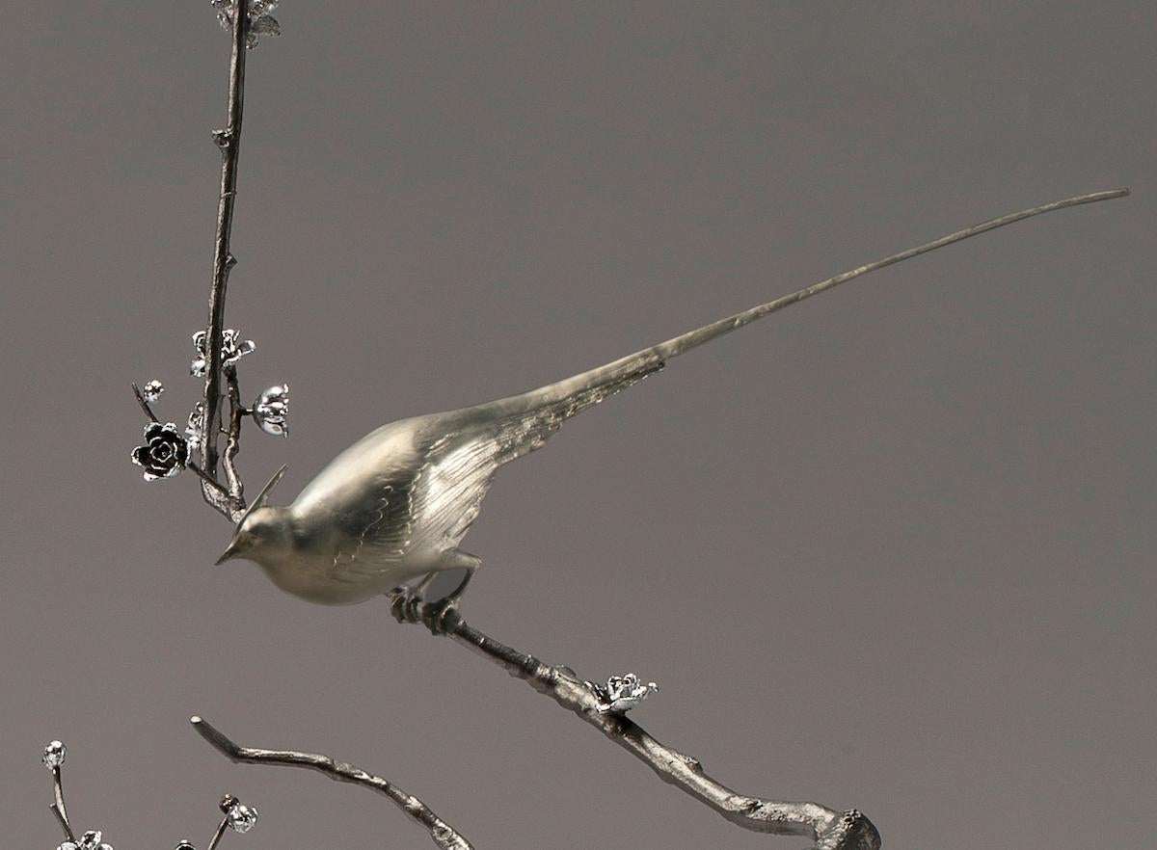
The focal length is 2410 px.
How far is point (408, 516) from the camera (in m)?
0.770
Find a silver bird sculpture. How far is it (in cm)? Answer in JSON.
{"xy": [453, 474], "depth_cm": 78.4}
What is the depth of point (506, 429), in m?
0.799
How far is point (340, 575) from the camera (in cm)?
76.2
